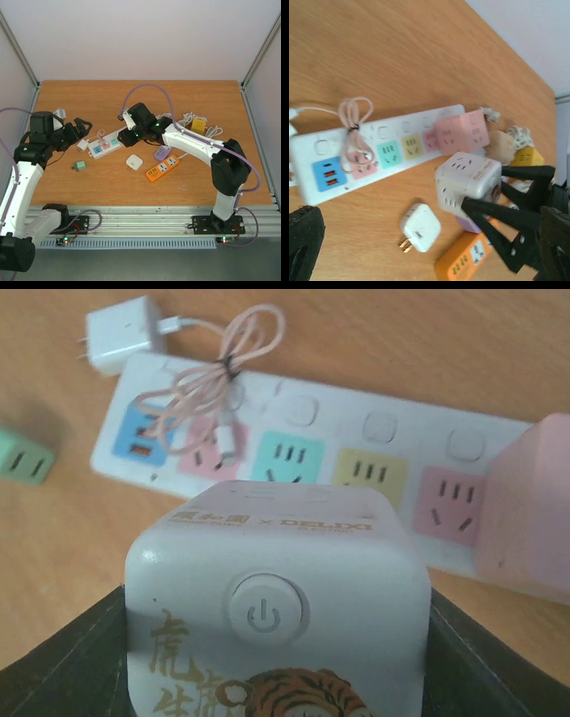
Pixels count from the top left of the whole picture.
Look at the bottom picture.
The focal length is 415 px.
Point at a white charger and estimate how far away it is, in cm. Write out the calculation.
Pixel: (125, 333)
Edges: (86, 349), (157, 326)
Size in pixels = √((157 − 86)² + (349 − 326)²) = 75 px
True size ≈ 4.7 cm
Distance = focal length × true size ÷ size in pixels = 415 × 4.7 ÷ 75 = 26.0 cm
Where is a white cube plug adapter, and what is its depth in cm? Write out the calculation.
Pixel: (274, 602)
Edges: (126, 599), (428, 599)
Size in pixels = 428 − 126 = 302 px
True size ≈ 5.3 cm
Distance = focal length × true size ÷ size in pixels = 415 × 5.3 ÷ 302 = 7.3 cm
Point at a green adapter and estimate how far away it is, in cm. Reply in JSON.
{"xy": [1, 449], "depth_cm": 23.9}
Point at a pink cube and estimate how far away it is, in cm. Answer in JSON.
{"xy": [552, 512], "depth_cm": 13.3}
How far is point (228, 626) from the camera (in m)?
0.071
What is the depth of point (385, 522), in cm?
8.2
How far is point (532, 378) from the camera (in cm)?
23.0
